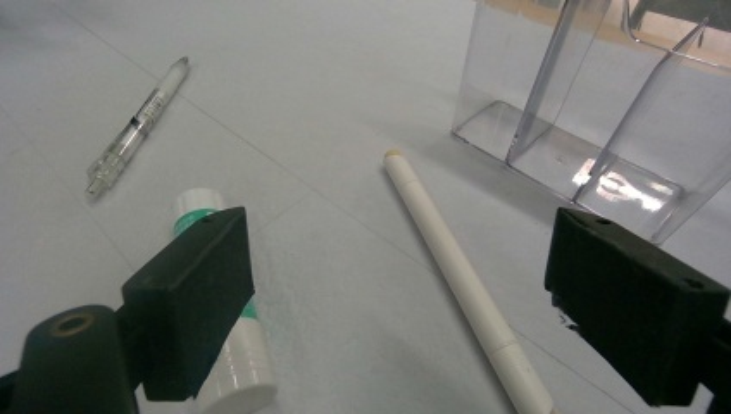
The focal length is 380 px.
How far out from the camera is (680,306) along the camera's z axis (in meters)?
0.062

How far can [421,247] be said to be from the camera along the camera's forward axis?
18.2 cm

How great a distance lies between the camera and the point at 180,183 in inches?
8.39

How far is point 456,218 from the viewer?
19.4cm

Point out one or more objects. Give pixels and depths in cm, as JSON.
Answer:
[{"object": "white stick", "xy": [456, 280], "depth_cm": 16.1}]

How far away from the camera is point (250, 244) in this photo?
0.602ft

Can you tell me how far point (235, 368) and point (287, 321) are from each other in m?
0.035

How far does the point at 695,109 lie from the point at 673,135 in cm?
1.3

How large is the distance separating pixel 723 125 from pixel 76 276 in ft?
0.899

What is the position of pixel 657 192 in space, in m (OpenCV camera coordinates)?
(0.133, -0.007, 0.168)

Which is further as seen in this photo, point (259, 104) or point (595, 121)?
point (259, 104)

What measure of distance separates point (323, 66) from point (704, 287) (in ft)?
0.926

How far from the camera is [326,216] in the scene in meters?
0.195

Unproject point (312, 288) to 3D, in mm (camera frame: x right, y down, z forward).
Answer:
(-23, 36, 168)

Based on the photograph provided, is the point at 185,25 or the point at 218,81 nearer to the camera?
the point at 218,81

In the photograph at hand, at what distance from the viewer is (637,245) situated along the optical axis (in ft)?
0.248

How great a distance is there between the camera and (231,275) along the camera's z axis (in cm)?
8.3

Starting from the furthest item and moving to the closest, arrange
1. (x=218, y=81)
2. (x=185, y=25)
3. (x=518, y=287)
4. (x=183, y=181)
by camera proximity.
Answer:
(x=185, y=25)
(x=218, y=81)
(x=183, y=181)
(x=518, y=287)
